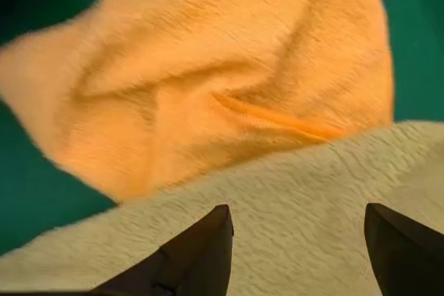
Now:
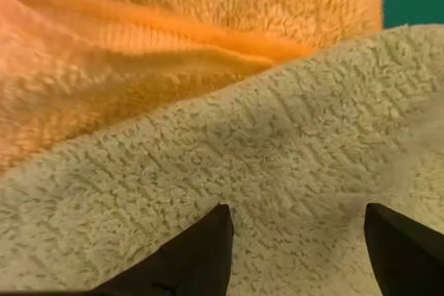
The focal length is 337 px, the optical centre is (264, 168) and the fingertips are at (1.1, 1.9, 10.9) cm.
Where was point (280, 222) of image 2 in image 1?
[338, 235]
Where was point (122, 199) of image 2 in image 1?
[239, 208]
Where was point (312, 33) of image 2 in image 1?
[349, 125]
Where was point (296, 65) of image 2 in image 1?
[341, 140]
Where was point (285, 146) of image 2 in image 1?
[342, 184]
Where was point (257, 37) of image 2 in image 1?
[317, 125]
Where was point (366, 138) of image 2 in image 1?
[392, 183]
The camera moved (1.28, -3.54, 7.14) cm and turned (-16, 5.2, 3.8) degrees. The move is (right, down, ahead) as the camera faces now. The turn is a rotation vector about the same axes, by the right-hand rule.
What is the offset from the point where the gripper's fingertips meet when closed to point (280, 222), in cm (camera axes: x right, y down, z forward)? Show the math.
Same point in image 1: (338, 235)
Lens distortion: small
With the camera's turn undone = (338, 235) rotated by (16, -5.2, -3.8) degrees = (307, 136)
Shift in y = 136 - 222 = -86 px
Pixels from centre = 136 - 168 = -32 px
Depth = (focal length * move down - pixels from centre * move ahead) / shift = (337 * (-3.54) - (-32) * 7.14) / (-86) = (-1192.98 - (-228.48)) / (-86) = -964.5 / (-86) = 11.2 cm
Right of the camera = (x - centre x) * depth / focal length = (280 - 264) * 11.2 / 337 = 0.5 cm
Down from the camera = (y - centre y) * depth / focal length = (222 - 168) * 11.2 / 337 = 1.8 cm
Offset = (right, down, depth) - fingertips = (0.5, 1.8, 11.2) - (1.1, 1.9, 10.9) = (-0.6, -0.1, 0.3) cm
Would the fingertips close on that exact spot? yes
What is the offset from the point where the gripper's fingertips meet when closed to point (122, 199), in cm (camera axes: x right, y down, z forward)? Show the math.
Same point in image 1: (239, 208)
Lens distortion: small
With the camera's turn undone = (239, 208) rotated by (16, -5.2, -3.8) degrees = (207, 116)
Shift in x = 207 - 122 = 85 px
Pixels from centre = 207 - 264 = -57 px
Depth = (focal length * move right - pixels from centre * move ahead) / shift = (337 * 1.28 - (-57) * 7.14) / 85 = (431.36 - (-406.98)) / 85 = 838.34 / 85 = 9.9 cm
Right of the camera = (x - centre x) * depth / focal length = (122 - 264) * 9.9 / 337 = -4.2 cm
Down from the camera = (y - centre y) * depth / focal length = (199 - 168) * 9.9 / 337 = 0.9 cm
Offset = (right, down, depth) - fingertips = (-4.2, 0.9, 9.9) - (1.1, 1.9, 10.9) = (-5.3, -1.0, -1.0) cm
Would the fingertips close on that exact spot? no
